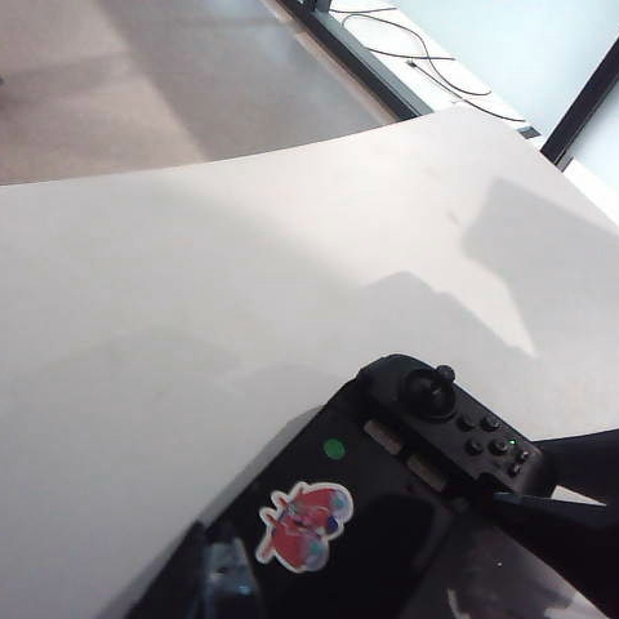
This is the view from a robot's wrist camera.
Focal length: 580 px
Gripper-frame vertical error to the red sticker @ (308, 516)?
Down 12.4 cm
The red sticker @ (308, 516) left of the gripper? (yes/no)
No
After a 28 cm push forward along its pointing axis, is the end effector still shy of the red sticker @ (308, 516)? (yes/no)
No
